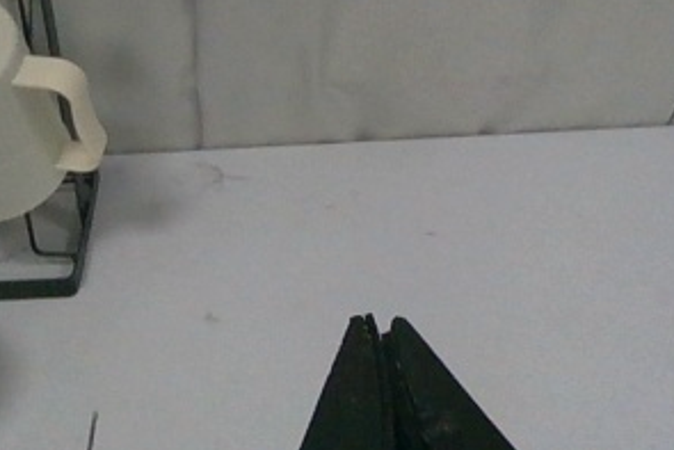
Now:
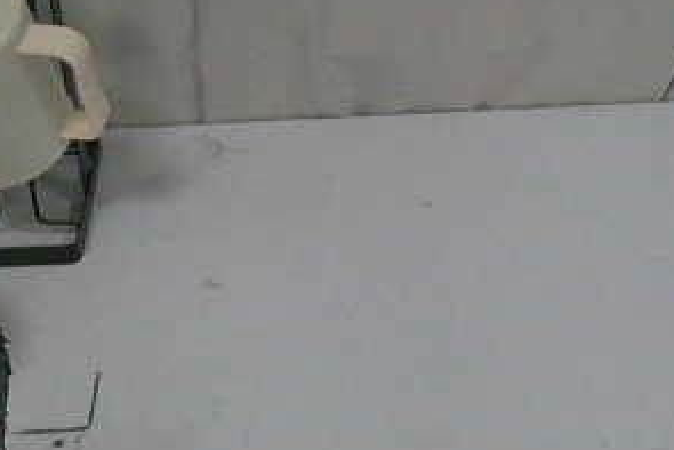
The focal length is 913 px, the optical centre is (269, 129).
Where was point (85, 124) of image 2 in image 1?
[82, 155]
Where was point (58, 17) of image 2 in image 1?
[54, 44]
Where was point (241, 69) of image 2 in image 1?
[241, 95]
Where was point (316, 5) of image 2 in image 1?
[317, 30]
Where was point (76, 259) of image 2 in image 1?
[73, 292]
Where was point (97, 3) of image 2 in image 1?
[94, 29]
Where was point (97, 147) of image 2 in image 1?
[94, 176]
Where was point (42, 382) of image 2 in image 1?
[37, 423]
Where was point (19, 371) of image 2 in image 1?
[14, 410]
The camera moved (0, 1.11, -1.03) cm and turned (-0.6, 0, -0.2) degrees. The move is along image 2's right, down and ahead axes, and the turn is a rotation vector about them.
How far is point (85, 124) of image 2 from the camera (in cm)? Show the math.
In image 1: (82, 155)
Lens distortion: small
Corrected for the turn = (82, 155) rotated by (0.6, 0, 0.2) degrees = (82, 145)
Parallax in y = 145 - 124 = 21 px
Pixels from centre = 145 - 129 = 16 px
Depth = (focal length * move down - pixels from centre * move ahead) / parallax = (913 * 1.11 - 16 * (-1.03)) / 21 = (1013.43 - (-16.48)) / 21 = 1029.91 / 21 = 49.0 cm
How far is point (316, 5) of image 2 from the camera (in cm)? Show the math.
In image 1: (317, 30)
Lens distortion: small
Corrected for the turn = (317, 30) rotated by (0.6, 0, 0.2) degrees = (317, 20)
Parallax in y = 20 - 5 = 15 px
Pixels from centre = 20 - 129 = -109 px
Depth = (focal length * move down - pixels from centre * move ahead) / parallax = (913 * 1.11 - (-109) * (-1.03)) / 15 = (1013.43 - 112.27) / 15 = 901.16 / 15 = 60.1 cm
